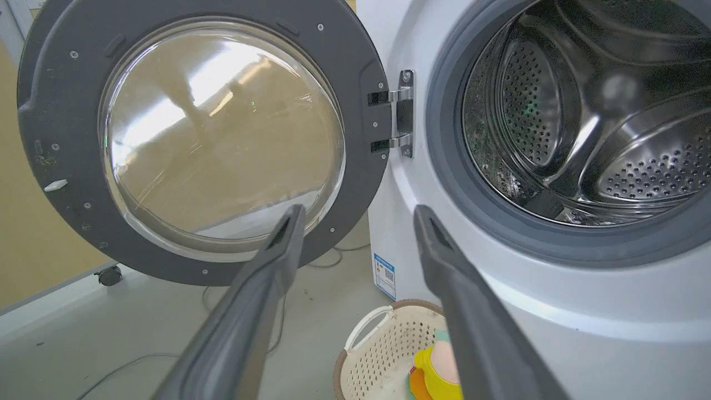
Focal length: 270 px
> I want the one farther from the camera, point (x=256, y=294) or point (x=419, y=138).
point (x=419, y=138)
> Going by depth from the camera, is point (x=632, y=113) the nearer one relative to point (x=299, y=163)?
nope
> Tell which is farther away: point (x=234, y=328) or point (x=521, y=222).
point (x=521, y=222)
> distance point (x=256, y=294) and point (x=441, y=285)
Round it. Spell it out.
five centimetres
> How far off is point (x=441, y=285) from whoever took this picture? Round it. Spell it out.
eight centimetres
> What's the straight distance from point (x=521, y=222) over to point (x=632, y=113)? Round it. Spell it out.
thirty-seven centimetres
